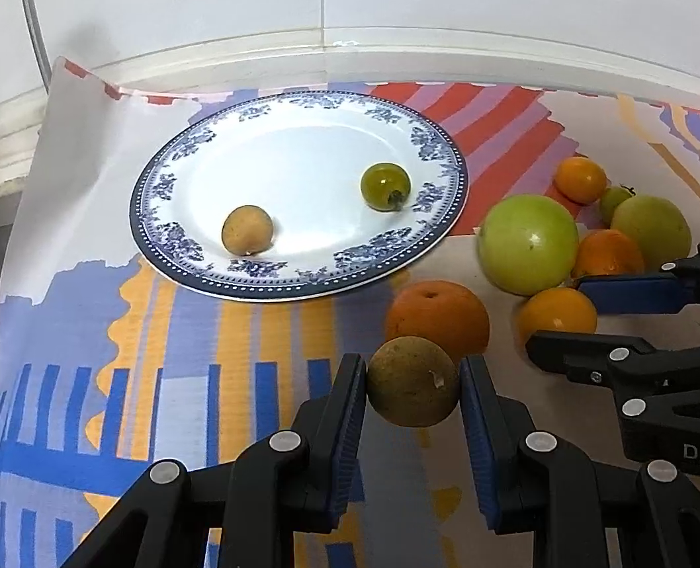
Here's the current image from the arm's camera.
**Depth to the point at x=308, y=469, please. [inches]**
About 3.0 inches.

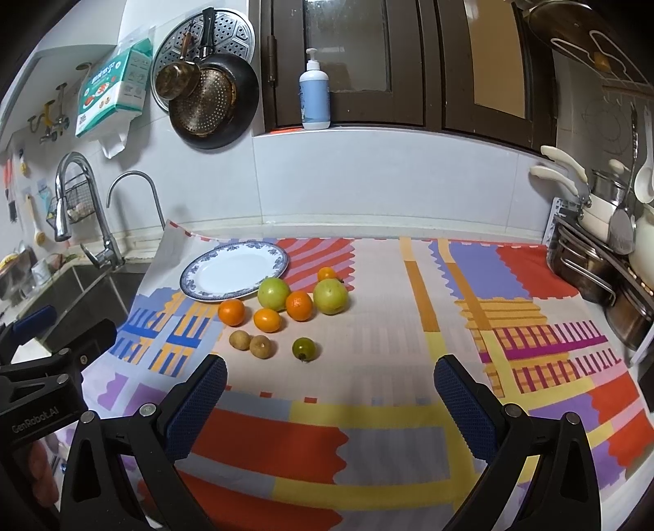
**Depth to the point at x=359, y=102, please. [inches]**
About 17.7 inches.

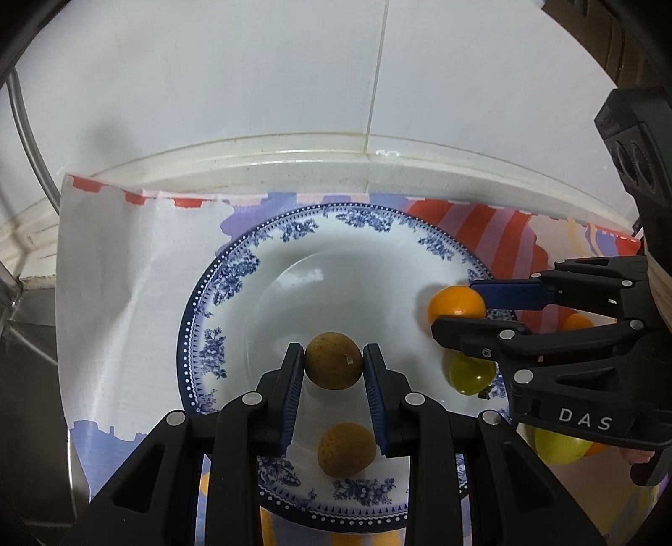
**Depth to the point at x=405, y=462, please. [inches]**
About 4.2 inches.

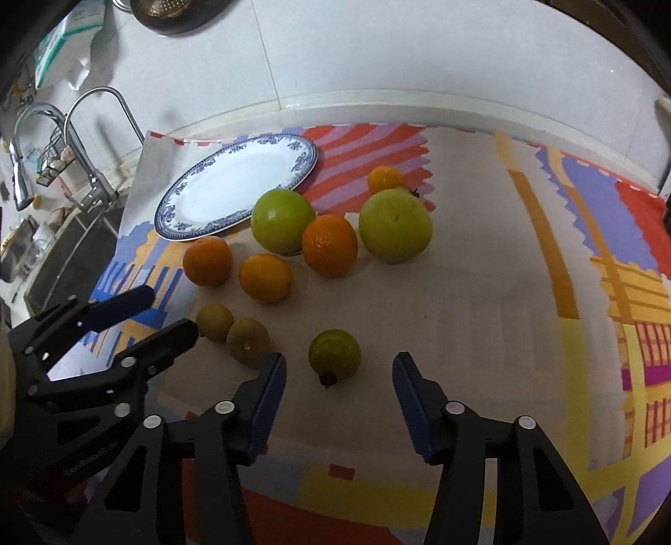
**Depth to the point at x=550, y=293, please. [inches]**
About 5.8 inches.

